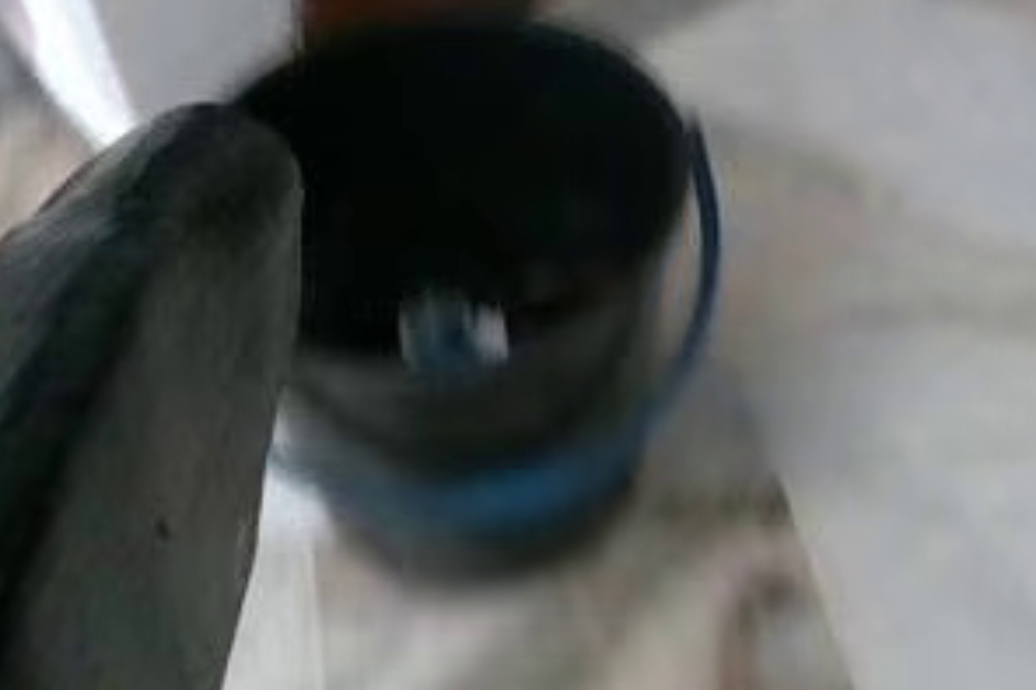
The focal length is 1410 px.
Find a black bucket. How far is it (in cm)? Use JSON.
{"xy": [498, 173], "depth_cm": 94.9}
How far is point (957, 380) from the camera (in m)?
1.002
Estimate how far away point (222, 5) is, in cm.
99.2
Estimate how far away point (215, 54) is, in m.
1.010
